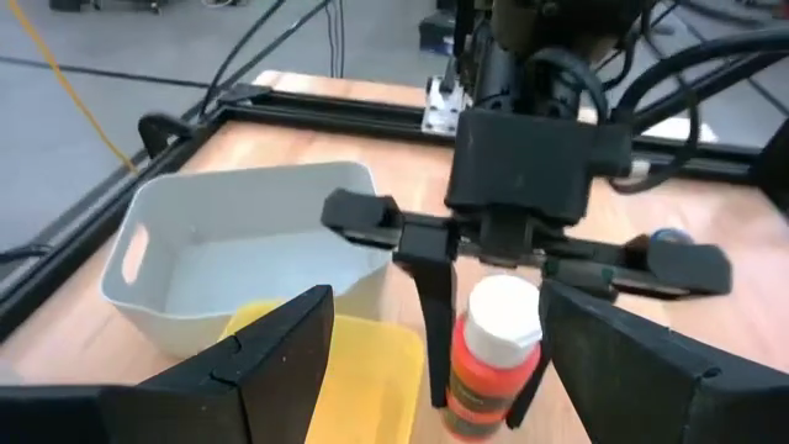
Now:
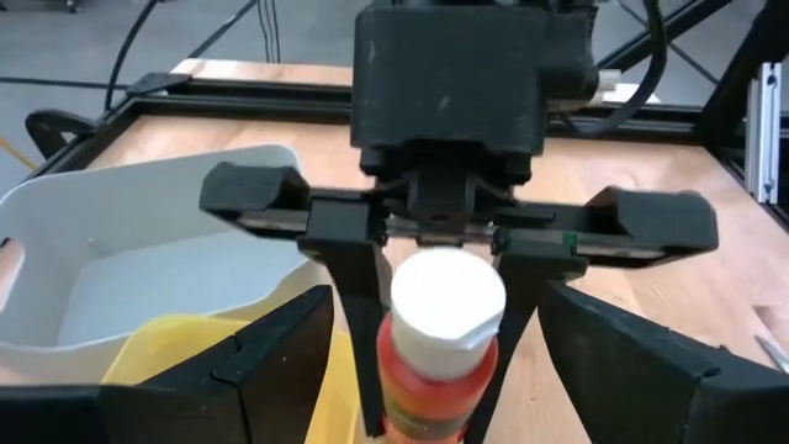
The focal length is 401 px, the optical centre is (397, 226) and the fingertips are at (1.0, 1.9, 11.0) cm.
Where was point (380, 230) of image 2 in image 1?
[453, 248]
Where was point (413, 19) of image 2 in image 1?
[503, 123]
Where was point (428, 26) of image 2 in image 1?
[513, 129]
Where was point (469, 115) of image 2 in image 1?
[534, 190]
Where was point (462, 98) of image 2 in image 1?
[531, 178]
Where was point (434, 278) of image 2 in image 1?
[502, 294]
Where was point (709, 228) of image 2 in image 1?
[725, 277]
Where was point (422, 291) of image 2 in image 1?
[492, 305]
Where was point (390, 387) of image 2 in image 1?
[457, 370]
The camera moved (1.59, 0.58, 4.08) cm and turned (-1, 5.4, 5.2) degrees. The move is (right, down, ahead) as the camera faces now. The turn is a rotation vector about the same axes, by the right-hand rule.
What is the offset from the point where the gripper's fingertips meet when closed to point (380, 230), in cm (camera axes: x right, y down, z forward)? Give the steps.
In image 1: (453, 248)
Lens distortion: small
Corrected for the turn = (453, 248) rotated by (1, -5.4, -5.2) degrees = (416, 237)
Disparity in x = 416 - 380 = 36 px
Pixels from centre = 416 - 397 = 19 px
Depth = (focal length * move right - pixels from centre * move ahead) / disparity = (401 * 1.59 - 19 * 4.08) / 36 = (637.59 - 77.52) / 36 = 560.07 / 36 = 15.6 cm
Right of the camera = (x - centre x) * depth / focal length = (380 - 397) * 15.6 / 401 = -0.7 cm
Down from the camera = (y - centre y) * depth / focal length = (230 - 226) * 15.6 / 401 = 0.2 cm
Offset = (right, down, depth) - fingertips = (-0.7, 0.2, 15.6) - (1.0, 1.9, 11.0) = (-1.7, -1.7, 4.6) cm
Would closing now pinch that exact spot? no
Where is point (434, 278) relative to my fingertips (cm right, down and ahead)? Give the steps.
In image 1: (502, 294)
Lens distortion: small
Corrected for the turn = (502, 294) rotated by (1, -5.4, -5.2) degrees = (468, 278)
Disparity in x = 468 - 434 = 34 px
Pixels from centre = 468 - 397 = 71 px
Depth = (focal length * move right - pixels from centre * move ahead) / disparity = (401 * 1.59 - 71 * 4.08) / 34 = (637.59 - 289.68) / 34 = 347.91 / 34 = 10.2 cm
Right of the camera = (x - centre x) * depth / focal length = (434 - 397) * 10.2 / 401 = 0.9 cm
Down from the camera = (y - centre y) * depth / focal length = (278 - 226) * 10.2 / 401 = 1.3 cm
Offset = (right, down, depth) - fingertips = (0.9, 1.3, 10.2) - (1.0, 1.9, 11.0) = (-0.1, -0.6, -0.8) cm
Would closing now pinch that exact spot? yes
